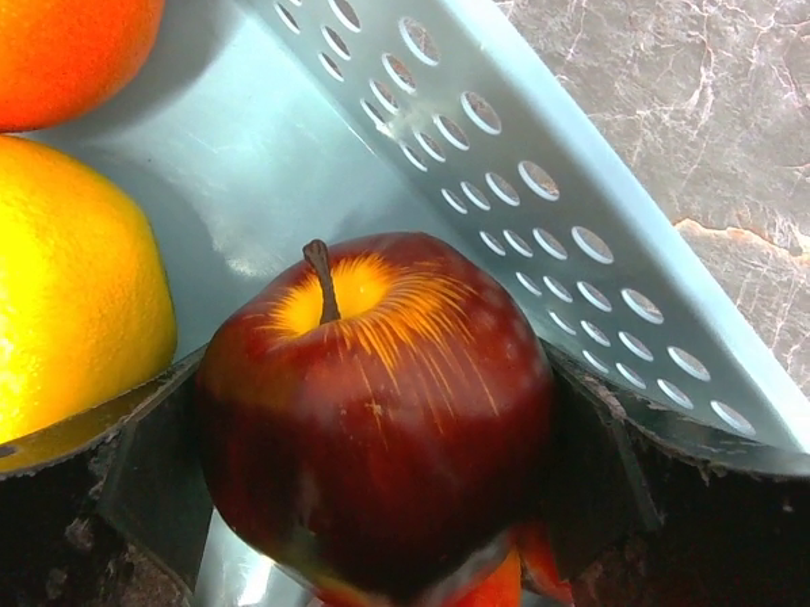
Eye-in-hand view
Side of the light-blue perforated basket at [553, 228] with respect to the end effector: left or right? right
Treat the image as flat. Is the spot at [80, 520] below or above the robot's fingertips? below
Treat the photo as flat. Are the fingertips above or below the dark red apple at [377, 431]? above
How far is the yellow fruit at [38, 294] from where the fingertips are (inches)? 3.3 inches
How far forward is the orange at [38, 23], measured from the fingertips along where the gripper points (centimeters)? 1.4 centimeters
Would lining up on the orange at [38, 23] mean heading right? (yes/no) no
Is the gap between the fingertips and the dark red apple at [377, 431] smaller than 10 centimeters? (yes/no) yes
